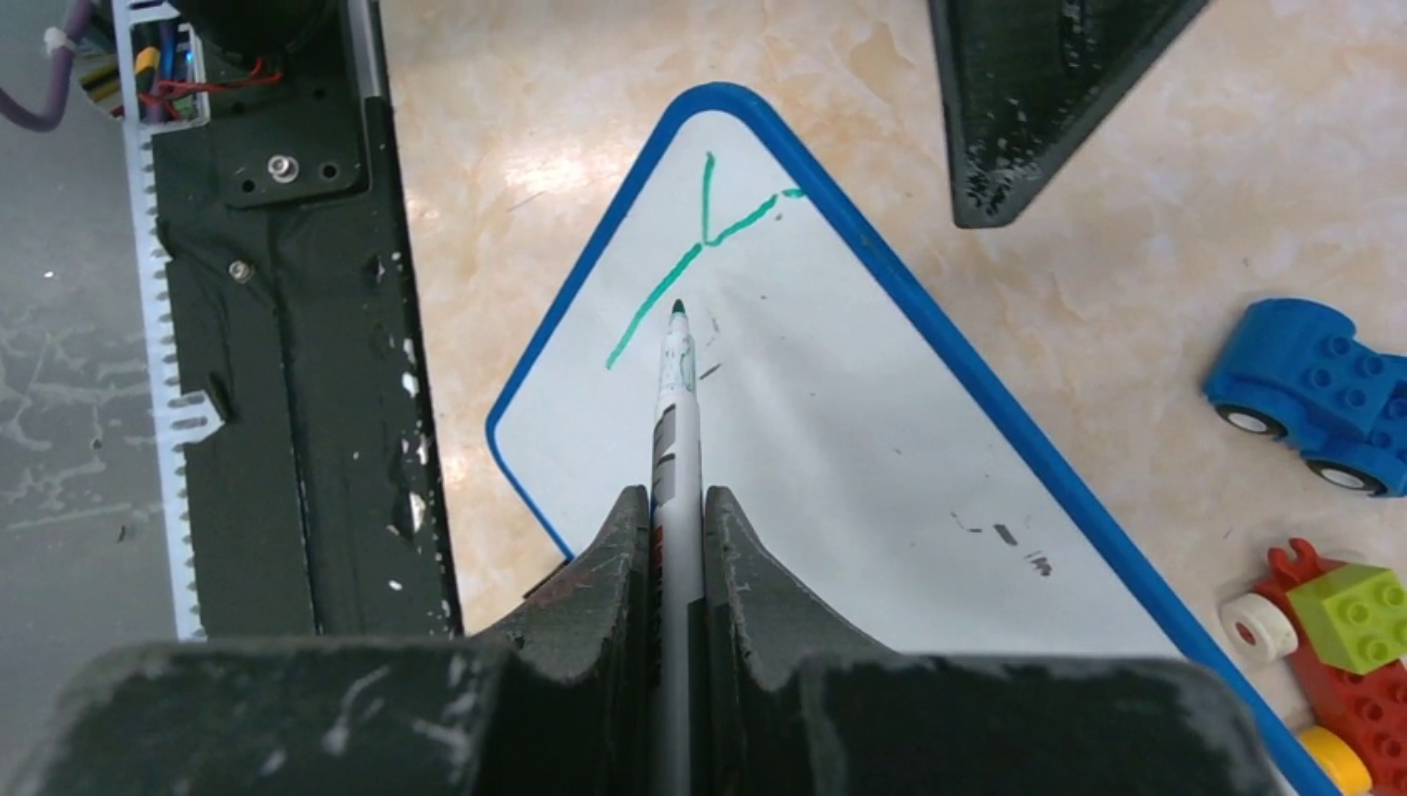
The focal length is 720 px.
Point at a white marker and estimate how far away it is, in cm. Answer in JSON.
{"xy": [676, 488], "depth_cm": 13.1}
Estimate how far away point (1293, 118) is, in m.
0.347
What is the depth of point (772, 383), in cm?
19.3
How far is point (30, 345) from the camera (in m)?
0.345
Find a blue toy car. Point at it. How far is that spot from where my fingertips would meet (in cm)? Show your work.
Where the fingertips would meet: at (685, 502), depth ≈ 14.9 cm
Blue toy car: at (1301, 385), depth ≈ 30.0 cm
Ahead = object depth − fingertip depth = 30.0 − 14.9 = 15.1 cm
Right of the fingertips ≈ 25.7 cm
Down from the fingertips ≈ -2.8 cm
Distance = √(ahead² + right² + down²) = √(15.1² + 25.7² + (-2.8)²) = 29.9 cm
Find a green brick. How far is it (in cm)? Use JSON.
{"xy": [1351, 604], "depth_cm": 28.0}
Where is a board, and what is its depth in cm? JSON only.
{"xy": [921, 506], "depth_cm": 17.5}
